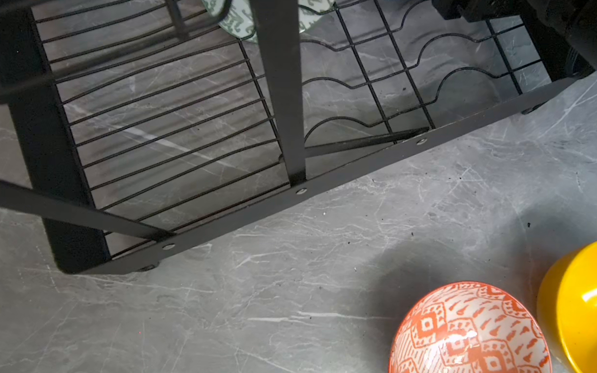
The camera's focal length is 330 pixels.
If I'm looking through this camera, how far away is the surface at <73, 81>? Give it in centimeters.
Approximately 32.1 centimeters
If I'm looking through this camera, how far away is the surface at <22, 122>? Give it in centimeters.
Approximately 24.7 centimeters
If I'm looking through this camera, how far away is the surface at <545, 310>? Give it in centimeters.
Approximately 22.1 centimeters
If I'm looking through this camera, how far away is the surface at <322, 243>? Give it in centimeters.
Approximately 28.0 centimeters
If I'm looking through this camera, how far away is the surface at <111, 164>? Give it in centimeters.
Approximately 30.4 centimeters
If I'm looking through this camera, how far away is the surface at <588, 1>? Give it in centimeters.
Approximately 15.8 centimeters
